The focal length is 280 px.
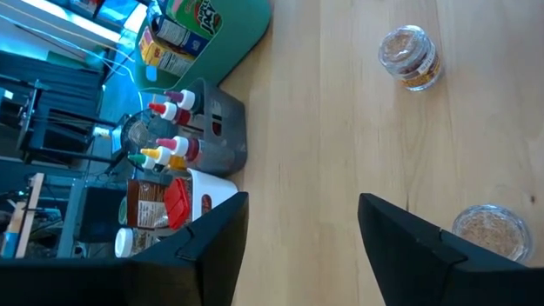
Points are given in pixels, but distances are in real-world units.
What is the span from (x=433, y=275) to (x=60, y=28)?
5.07 meters

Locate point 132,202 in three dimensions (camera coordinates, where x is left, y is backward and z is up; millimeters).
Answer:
(204, -414, -72)

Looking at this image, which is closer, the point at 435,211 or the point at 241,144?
the point at 435,211

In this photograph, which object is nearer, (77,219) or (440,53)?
(440,53)

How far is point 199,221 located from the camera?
3.11 inches

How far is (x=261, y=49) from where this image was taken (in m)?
0.47

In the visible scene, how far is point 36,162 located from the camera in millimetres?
3169

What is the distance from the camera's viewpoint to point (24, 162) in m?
2.89

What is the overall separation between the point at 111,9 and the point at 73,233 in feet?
9.87

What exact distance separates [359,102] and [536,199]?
0.17m

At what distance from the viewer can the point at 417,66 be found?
0.24 m

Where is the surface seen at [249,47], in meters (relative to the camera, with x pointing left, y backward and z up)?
(0.038, -0.475, 0.178)

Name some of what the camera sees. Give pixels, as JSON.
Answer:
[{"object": "clear spice jar", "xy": [492, 231]}]

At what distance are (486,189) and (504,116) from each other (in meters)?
0.06

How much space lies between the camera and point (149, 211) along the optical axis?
42.2cm

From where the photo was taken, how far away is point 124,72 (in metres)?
4.08

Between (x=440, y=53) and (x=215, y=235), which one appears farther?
(x=440, y=53)

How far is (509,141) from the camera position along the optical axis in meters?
0.21
